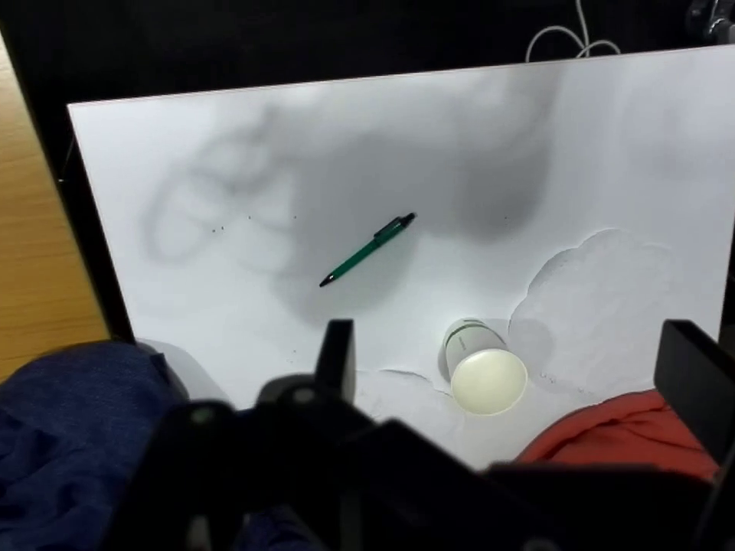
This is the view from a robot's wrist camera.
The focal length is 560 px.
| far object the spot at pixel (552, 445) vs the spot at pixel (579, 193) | spot at pixel (552, 445) |
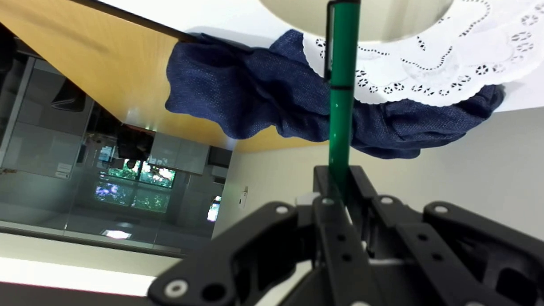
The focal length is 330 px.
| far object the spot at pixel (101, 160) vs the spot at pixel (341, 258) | spot at pixel (101, 160) |
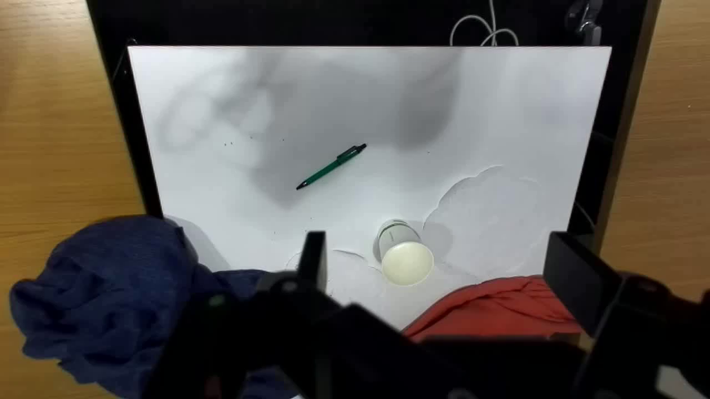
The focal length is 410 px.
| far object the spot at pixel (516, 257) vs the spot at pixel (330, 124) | spot at pixel (516, 257) |
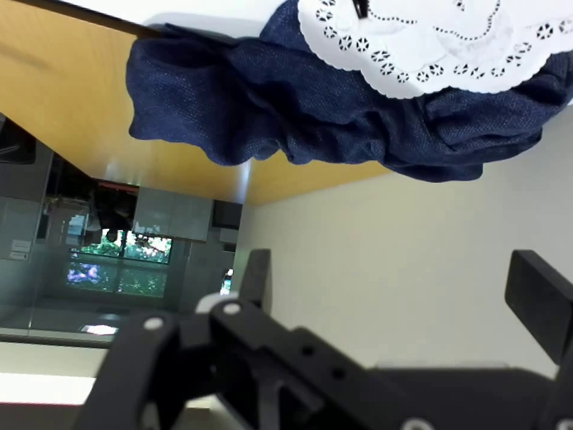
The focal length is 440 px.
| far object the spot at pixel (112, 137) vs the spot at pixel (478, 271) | spot at pixel (112, 137) |
